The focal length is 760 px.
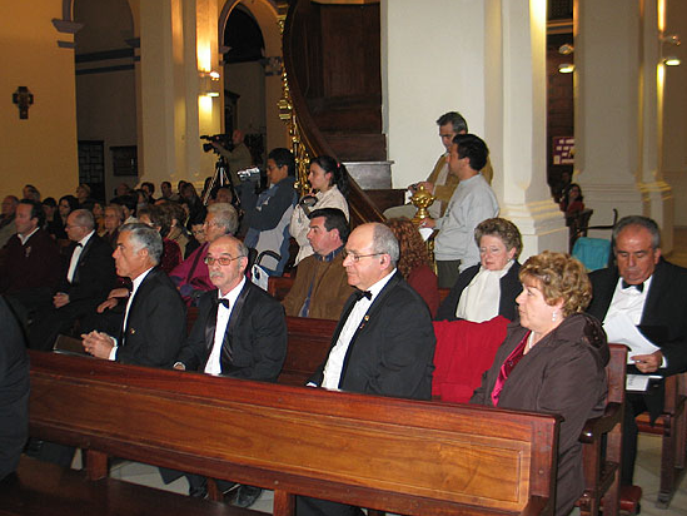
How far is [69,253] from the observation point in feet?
21.0

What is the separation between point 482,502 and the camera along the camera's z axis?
94.0 inches

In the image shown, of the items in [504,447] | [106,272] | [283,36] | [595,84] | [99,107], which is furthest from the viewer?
[99,107]

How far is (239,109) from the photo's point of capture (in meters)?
23.4

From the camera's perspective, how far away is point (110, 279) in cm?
619

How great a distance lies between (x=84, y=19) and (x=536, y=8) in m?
18.2

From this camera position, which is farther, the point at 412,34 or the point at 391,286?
the point at 412,34

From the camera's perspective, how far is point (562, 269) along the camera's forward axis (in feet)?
9.65

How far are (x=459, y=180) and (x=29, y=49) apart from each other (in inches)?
480

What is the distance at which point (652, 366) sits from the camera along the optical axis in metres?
3.77

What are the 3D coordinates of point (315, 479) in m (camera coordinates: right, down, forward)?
(-0.10, 0.76, 2.63)

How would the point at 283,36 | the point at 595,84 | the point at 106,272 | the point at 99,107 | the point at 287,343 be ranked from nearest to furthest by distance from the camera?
the point at 287,343 → the point at 106,272 → the point at 283,36 → the point at 595,84 → the point at 99,107

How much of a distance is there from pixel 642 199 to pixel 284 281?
8.38 metres

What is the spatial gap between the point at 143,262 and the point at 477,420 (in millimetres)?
2340

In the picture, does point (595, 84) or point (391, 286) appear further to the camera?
point (595, 84)

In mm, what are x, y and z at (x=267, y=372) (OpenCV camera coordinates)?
(-370, 554, 3682)

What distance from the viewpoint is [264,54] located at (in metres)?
20.7

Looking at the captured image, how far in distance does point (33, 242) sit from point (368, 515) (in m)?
4.52

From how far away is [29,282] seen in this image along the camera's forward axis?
261 inches

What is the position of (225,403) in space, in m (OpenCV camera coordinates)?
(-0.43, 0.54, 2.81)

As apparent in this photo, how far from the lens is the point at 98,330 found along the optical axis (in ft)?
19.1

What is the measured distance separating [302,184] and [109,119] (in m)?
16.2

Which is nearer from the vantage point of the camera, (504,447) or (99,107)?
(504,447)
